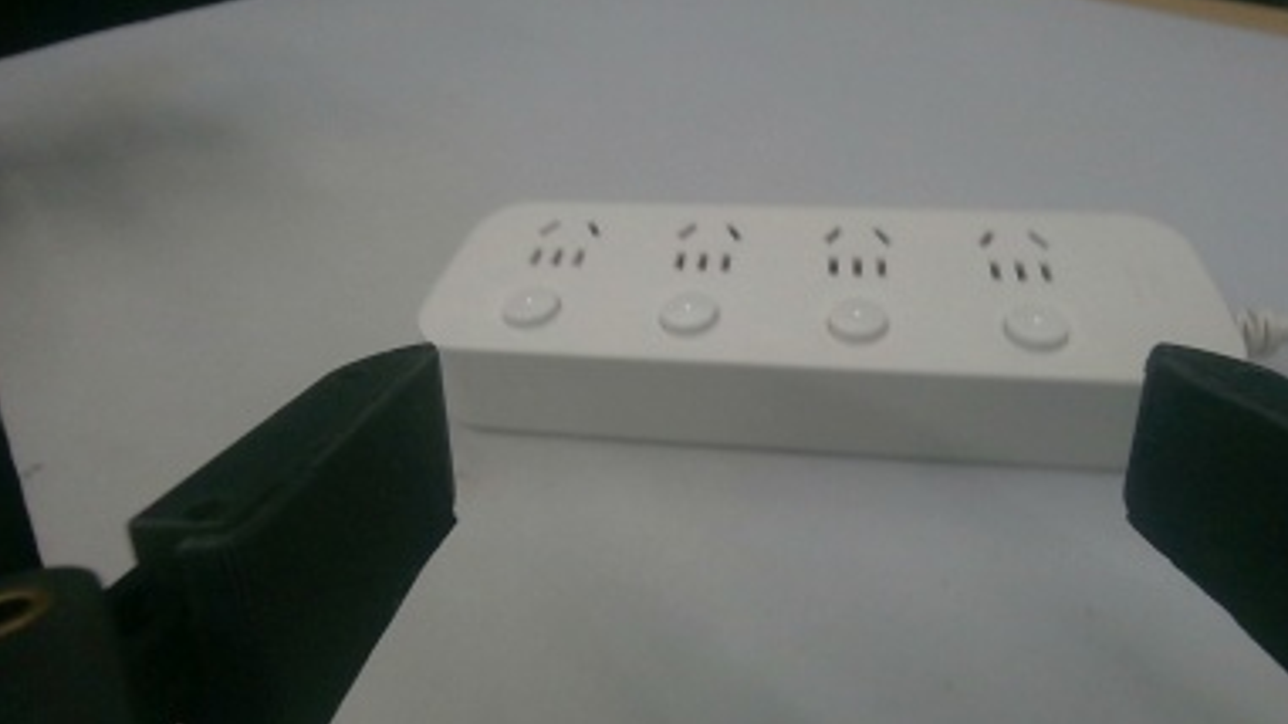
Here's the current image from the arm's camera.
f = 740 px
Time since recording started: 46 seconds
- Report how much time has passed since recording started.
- 46 seconds
- Length of the strip at (x=823, y=333) (longest side), in mm?
- 200 mm.
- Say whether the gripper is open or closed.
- Open
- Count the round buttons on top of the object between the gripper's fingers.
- Four
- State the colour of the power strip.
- White
